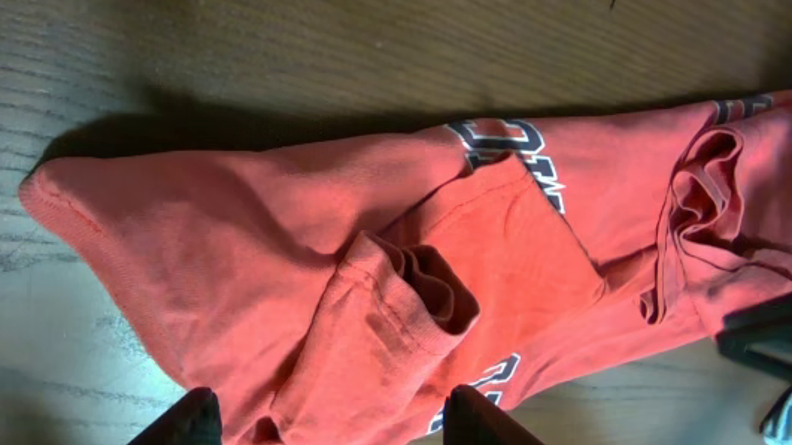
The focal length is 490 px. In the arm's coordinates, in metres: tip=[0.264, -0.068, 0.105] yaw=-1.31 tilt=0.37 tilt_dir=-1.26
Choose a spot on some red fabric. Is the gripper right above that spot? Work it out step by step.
Red fabric: at (340, 275)
Going straight down, the gripper lands at: (245, 248)
Offset right in the image ≈ 0.034 m
Offset up in the image ≈ -0.016 m
Image right, in the arm's axes = (cos(yaw), sin(yaw)) = (cos(-1.31), sin(-1.31)) = (0.258, -0.966)
Image up, in the arm's axes = (-sin(yaw), cos(yaw)) = (0.966, 0.258)
Move = offset right · image right + offset up · image up = 0.034 · (0.258, -0.966) + (-0.016) · (0.966, 0.258) = (-0.007, -0.037) m
Target = tip + move = (0.264, -0.068) + (-0.007, -0.037) = (0.257, -0.105) m
Distance to move = √((-0.007)² + (-0.037)²) = 0.038 m
Lined up (within 0.02 m)? 0.038 ≥ 0.02, so no
